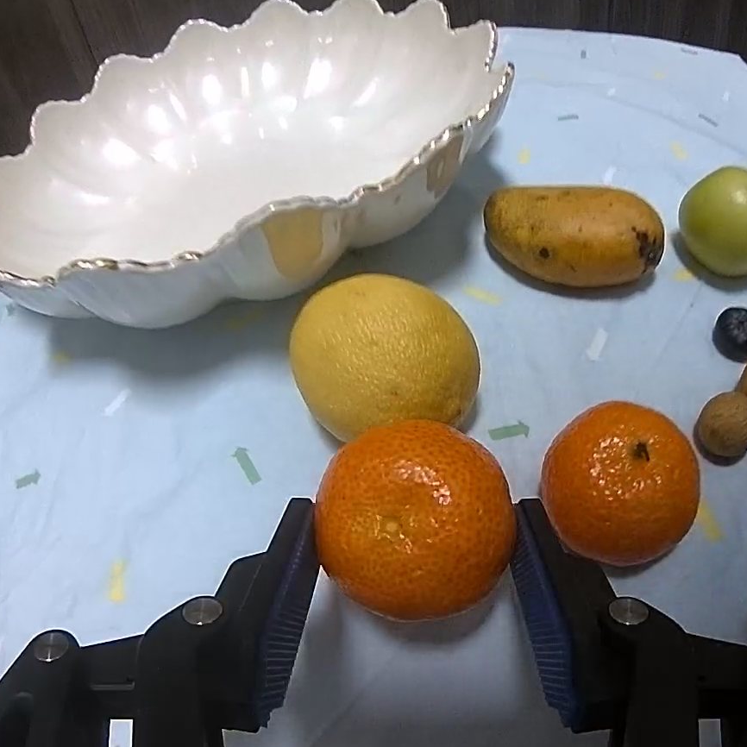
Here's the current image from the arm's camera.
(1) From where this photo was taken, how far away is the white scalloped bowl, in mm?
Solution: 279 mm or so.
(2) Tell me the width of the tangerine seen at 412,505 in the real world. I need it in mm.
Solution: Maybe 41 mm.
(3) What's the camera's distance to the tangerine seen at 412,505, in mm?
Solution: Roughly 99 mm from the viewpoint.
(4) Estimate, in the real 3D scene, the distance from the tangerine seen at 412,505 to the white scalloped bowl seen at 221,166. I need it in mm.
Solution: It comes to 259 mm.
